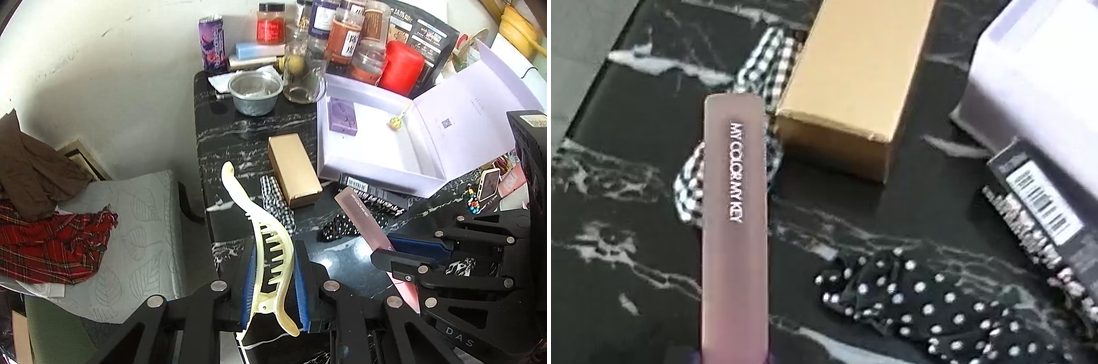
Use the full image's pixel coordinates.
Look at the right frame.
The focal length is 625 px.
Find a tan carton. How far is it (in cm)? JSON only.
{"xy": [864, 55], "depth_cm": 23.0}
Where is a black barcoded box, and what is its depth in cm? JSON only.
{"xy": [1082, 268], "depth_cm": 19.7}
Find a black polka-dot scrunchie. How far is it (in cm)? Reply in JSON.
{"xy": [950, 318], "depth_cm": 22.3}
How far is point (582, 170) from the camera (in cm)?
27.4
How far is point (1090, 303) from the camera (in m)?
0.196
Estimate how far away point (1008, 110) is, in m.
0.218
